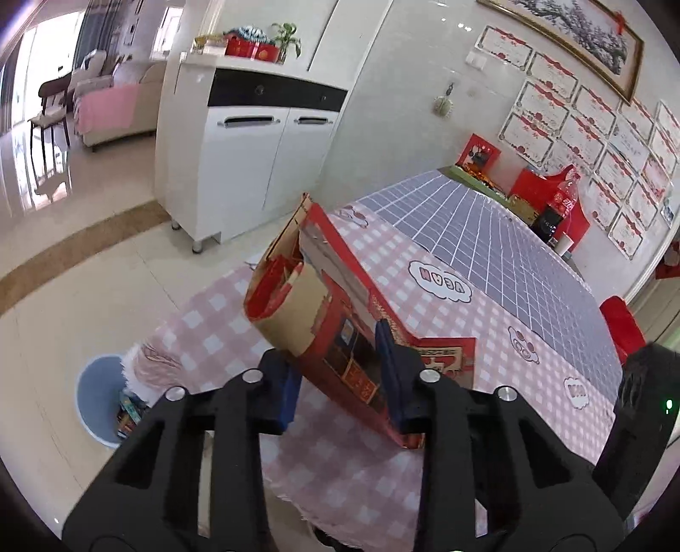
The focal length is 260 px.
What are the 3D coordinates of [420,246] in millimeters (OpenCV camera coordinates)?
(111, -22, 361)

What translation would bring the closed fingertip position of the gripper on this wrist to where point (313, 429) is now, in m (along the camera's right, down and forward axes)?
(-0.017, 0.067, 0.004)

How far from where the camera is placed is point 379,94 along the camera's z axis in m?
1.225

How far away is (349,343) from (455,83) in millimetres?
1420

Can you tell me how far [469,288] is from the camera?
0.323 meters

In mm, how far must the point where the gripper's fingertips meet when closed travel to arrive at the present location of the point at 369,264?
156

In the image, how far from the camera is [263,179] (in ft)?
3.926

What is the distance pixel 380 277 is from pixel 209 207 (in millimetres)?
977

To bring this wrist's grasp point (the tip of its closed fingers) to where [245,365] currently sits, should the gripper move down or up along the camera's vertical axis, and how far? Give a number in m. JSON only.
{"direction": "down", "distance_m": 0.032}

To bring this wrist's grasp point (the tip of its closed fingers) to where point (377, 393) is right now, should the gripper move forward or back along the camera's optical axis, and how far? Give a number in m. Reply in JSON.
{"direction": "back", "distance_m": 0.020}

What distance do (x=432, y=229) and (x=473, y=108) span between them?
3.489 ft

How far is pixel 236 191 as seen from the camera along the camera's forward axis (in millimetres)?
1081

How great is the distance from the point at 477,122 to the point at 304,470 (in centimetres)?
142.1

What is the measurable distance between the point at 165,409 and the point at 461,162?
4.313 feet

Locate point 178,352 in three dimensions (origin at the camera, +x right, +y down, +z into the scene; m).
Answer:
(-0.105, 0.058, 0.137)

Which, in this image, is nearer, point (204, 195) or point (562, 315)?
point (562, 315)

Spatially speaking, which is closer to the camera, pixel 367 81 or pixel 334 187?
pixel 367 81

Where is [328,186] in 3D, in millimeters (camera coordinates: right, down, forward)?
(-84, -479, 1624)

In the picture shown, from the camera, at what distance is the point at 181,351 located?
13.8cm

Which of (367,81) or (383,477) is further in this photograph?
(367,81)

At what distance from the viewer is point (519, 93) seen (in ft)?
2.815

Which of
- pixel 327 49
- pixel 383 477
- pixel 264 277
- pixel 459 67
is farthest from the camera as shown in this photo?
pixel 327 49

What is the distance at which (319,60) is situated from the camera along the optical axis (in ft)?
4.098

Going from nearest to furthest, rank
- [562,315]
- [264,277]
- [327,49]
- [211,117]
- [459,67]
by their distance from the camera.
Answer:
[264,277], [562,315], [211,117], [459,67], [327,49]

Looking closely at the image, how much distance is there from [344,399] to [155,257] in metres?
1.236

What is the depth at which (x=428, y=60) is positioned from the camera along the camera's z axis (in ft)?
3.312

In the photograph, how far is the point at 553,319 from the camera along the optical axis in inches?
14.31
